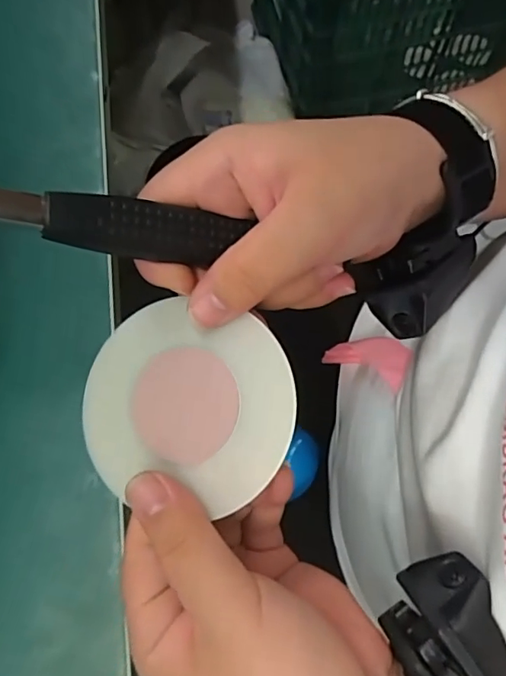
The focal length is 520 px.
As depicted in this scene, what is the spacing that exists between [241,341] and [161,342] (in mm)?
34

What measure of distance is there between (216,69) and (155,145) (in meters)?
0.224

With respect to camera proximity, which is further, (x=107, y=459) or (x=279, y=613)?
(x=107, y=459)

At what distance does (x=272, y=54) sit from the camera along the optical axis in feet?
3.602

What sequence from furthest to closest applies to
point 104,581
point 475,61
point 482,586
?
point 475,61 → point 104,581 → point 482,586

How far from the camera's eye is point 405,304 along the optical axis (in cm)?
25.0

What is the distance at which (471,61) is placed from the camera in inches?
40.46

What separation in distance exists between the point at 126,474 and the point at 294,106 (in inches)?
41.01

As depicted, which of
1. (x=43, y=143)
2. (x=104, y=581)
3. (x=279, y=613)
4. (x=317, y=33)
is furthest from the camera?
(x=317, y=33)

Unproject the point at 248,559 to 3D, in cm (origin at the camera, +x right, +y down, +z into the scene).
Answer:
(-0.2, 9.5, 22.6)

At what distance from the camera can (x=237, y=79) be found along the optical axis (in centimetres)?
102.1

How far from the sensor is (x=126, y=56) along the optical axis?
4.319 feet

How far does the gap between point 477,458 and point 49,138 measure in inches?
11.75

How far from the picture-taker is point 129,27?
1.284m

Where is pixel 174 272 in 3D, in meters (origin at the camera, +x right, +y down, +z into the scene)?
(-0.032, -0.026, 0.206)

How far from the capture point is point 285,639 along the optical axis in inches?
6.94

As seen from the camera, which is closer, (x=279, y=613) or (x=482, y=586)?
(x=279, y=613)

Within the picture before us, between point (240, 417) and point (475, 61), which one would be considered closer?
point (240, 417)

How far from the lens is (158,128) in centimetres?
92.7

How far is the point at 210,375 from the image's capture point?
0.207 meters

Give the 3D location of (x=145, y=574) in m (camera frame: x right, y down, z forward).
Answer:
(-0.041, 0.090, 0.198)

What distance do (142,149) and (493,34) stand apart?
68.3 cm

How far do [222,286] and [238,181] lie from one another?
0.042 meters
